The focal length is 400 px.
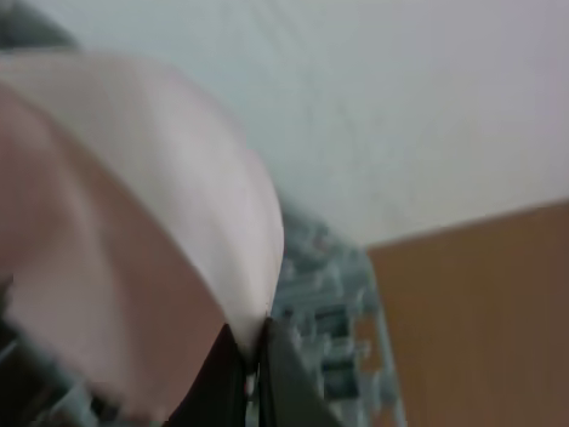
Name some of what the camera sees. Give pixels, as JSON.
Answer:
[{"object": "white bowl", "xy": [89, 237]}]

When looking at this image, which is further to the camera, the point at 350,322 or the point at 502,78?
the point at 350,322

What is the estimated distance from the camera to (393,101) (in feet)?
1.184

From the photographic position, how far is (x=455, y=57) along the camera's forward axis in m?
0.324

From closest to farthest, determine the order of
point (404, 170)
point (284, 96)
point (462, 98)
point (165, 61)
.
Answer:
1. point (165, 61)
2. point (284, 96)
3. point (462, 98)
4. point (404, 170)

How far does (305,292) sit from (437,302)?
26.7cm

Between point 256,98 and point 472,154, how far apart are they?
27.2cm

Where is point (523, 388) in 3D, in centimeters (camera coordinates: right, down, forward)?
(30.8, 22.8, 54.5)

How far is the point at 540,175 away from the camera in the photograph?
525 millimetres

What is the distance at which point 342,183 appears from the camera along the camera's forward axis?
1.582 feet

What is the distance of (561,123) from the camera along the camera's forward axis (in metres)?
0.431

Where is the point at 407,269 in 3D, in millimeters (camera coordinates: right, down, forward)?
(194, 90, 655)

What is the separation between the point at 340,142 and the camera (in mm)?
406

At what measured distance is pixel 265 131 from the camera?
1.214ft

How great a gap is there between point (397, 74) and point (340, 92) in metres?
0.047

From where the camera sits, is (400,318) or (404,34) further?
(400,318)

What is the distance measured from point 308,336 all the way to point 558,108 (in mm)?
341

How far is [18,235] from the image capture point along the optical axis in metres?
0.130
